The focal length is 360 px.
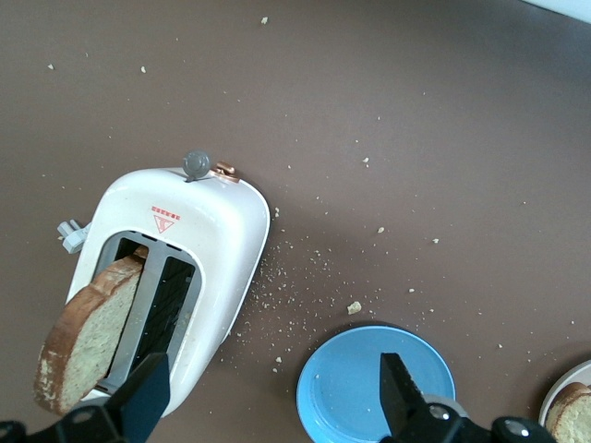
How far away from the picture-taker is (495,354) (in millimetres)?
456

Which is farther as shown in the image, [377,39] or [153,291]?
[377,39]

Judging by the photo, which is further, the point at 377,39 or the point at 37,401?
the point at 377,39

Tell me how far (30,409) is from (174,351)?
0.38 meters

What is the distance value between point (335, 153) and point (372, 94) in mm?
80

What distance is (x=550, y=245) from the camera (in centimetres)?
43.1

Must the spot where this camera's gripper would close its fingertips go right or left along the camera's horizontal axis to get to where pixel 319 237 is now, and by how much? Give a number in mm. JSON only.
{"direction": "right", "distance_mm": 35}

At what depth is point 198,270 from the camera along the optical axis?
292 millimetres

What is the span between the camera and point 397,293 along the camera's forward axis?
0.45m

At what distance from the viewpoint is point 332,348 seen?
0.46 metres

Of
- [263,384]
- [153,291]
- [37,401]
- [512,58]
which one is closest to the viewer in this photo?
[37,401]

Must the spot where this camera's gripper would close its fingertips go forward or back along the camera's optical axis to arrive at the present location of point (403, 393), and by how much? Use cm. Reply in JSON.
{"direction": "back", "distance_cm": 4.9}

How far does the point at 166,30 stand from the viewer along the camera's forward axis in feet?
1.36

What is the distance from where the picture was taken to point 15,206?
45.9 cm

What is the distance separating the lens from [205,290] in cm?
29.4

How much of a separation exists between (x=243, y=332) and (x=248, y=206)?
0.668 feet

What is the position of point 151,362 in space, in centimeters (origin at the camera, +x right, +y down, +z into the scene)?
(-5.7, 5.3, 13.8)

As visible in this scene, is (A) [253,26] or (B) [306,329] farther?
(B) [306,329]

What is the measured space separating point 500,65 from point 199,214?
373mm

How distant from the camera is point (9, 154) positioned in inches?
17.67

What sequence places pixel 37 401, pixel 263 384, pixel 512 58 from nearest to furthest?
pixel 37 401 → pixel 512 58 → pixel 263 384

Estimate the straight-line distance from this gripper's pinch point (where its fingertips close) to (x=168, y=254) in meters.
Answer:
0.17

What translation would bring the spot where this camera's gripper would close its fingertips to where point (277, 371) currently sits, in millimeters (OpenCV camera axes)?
(-18, 133, 312)

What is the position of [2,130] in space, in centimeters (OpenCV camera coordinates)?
(-37.1, -11.9, 44.4)

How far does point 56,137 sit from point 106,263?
247 mm

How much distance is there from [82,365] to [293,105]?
33.0 centimetres

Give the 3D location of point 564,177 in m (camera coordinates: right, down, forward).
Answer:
(0.313, -0.056, 0.417)
